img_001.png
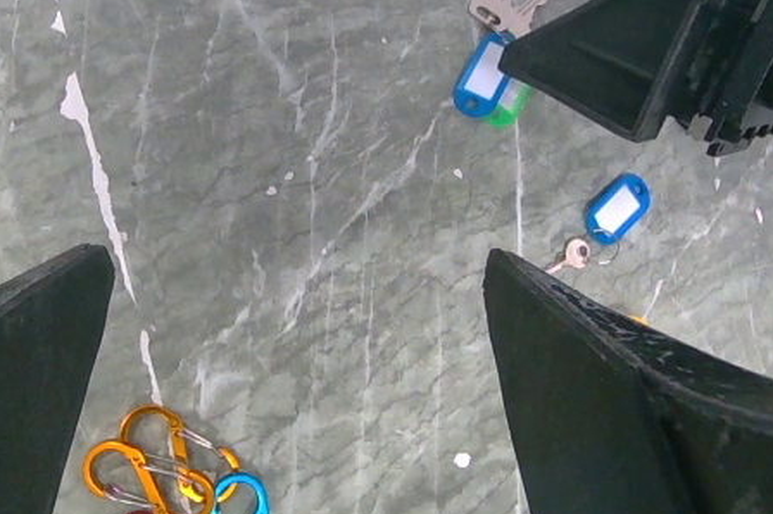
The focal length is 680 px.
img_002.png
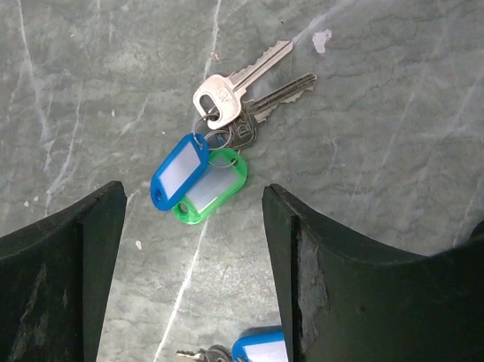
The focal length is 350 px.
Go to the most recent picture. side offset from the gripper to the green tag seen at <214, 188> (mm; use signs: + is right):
+7
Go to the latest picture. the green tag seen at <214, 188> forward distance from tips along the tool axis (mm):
11
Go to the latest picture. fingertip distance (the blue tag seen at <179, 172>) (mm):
25
